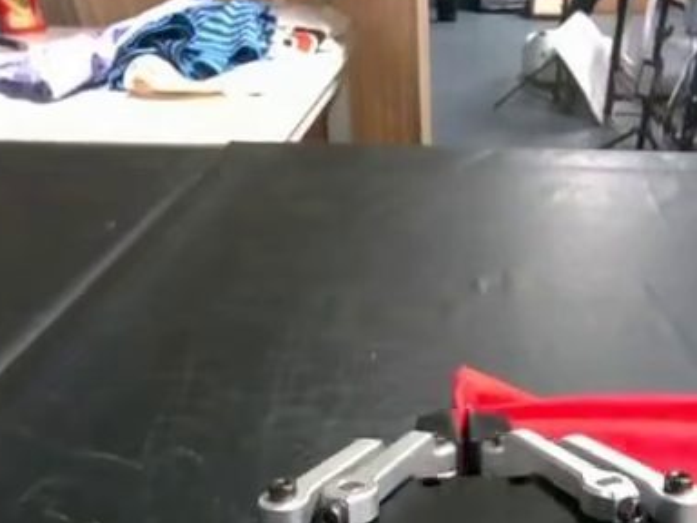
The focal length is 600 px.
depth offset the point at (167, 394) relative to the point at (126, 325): -0.051 m
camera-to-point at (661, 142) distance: 2.329 m
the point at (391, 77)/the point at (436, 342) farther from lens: the point at (391, 77)
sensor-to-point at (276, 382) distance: 0.288 m
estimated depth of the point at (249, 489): 0.236 m
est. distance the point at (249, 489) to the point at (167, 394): 0.073 m
